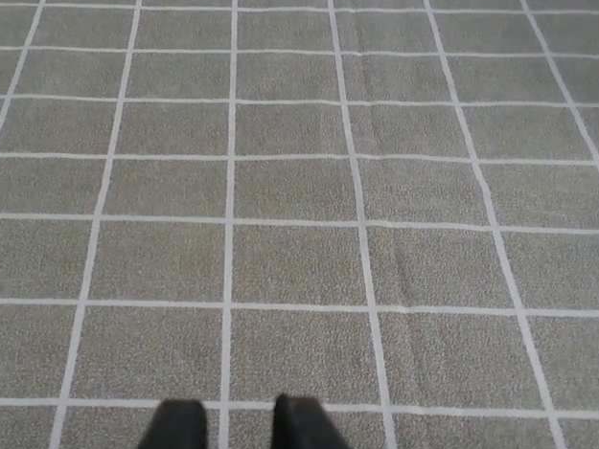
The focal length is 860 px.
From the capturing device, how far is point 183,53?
400 millimetres

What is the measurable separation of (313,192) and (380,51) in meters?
0.109

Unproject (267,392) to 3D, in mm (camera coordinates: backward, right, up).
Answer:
(-261, -10, -51)

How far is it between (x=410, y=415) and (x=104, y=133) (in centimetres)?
17.3

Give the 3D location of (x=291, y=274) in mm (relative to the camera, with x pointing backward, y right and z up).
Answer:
(-299, -3, -17)

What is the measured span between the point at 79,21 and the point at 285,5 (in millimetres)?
103

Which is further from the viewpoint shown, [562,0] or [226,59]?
[562,0]

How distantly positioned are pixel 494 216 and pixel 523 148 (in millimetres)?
46

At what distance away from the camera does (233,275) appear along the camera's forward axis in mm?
296

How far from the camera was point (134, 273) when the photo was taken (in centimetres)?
29.4

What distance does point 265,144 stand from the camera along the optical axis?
1.154 ft

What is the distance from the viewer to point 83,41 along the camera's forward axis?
403mm

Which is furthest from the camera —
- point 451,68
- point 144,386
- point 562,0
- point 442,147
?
point 562,0

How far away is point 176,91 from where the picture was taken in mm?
376

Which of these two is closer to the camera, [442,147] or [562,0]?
[442,147]

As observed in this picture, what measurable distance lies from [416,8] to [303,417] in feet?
1.191

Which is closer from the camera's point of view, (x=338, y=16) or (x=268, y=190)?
(x=268, y=190)

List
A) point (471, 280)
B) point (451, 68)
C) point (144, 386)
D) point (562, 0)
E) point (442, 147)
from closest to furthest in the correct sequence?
point (144, 386)
point (471, 280)
point (442, 147)
point (451, 68)
point (562, 0)

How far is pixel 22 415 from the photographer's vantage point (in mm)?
249

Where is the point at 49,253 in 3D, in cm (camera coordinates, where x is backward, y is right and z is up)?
(-29.8, -8.8, -1.0)

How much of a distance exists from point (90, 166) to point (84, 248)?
4.7cm

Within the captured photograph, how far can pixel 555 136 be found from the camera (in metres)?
0.366

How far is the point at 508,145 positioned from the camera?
1.181 feet
